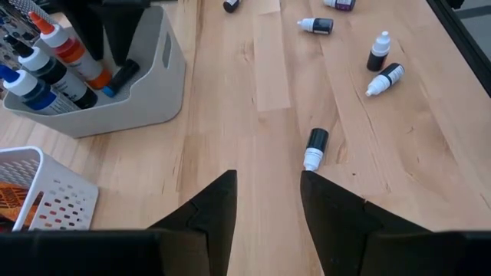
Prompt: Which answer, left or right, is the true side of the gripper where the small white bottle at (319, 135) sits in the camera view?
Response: right

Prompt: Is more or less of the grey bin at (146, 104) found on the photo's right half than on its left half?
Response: less

